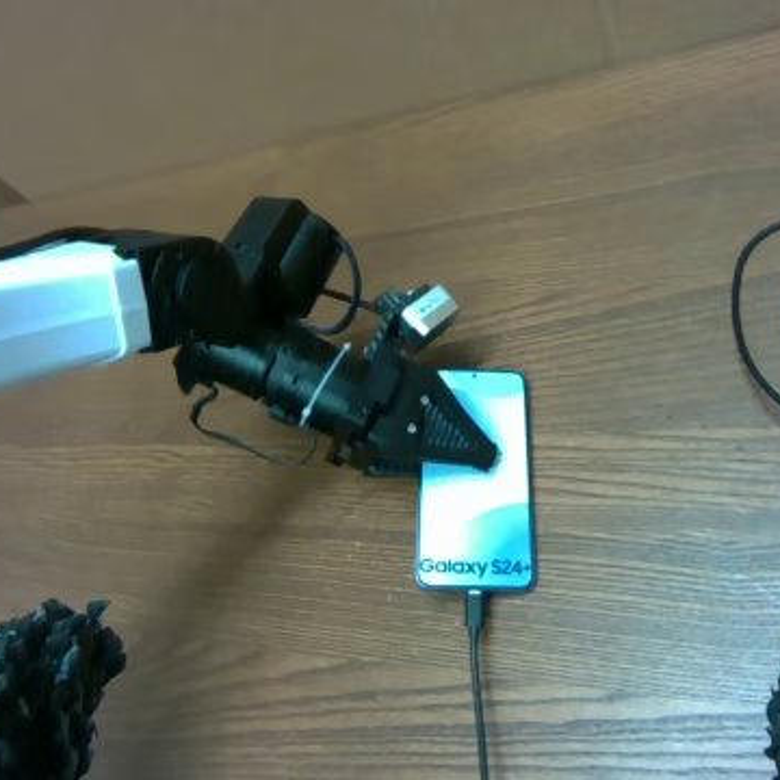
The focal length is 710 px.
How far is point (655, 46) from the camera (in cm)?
62.6
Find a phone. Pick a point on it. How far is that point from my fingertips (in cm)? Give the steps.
Where the fingertips would meet: at (447, 645), depth ≈ 9.5 cm
Phone: at (477, 540), depth ≈ 45.7 cm
Ahead = object depth - fingertip depth = 45.7 - 9.5 = 36.2 cm
Right of the fingertips ≈ 1.9 cm
Down from the fingertips ≈ 6.5 cm
Total distance = √(ahead² + right² + down²) = √(36.2² + 1.9² + 6.5²) = 36.8 cm
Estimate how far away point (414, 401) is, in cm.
44.8
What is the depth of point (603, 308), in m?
0.527
